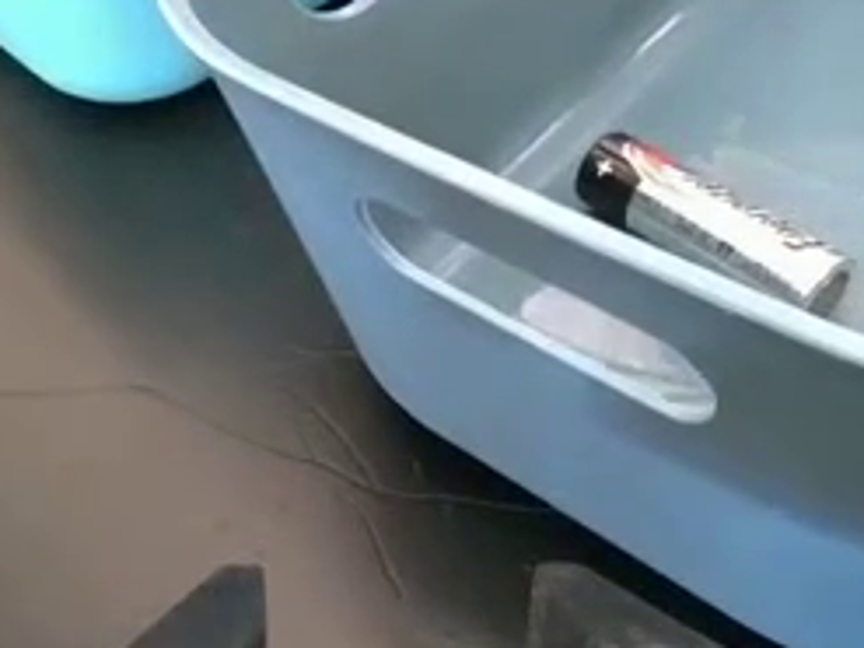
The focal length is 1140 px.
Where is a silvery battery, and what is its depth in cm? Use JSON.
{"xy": [645, 194], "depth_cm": 20.0}
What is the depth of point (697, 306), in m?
0.106
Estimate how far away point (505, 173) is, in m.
0.221
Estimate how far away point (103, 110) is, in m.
0.270
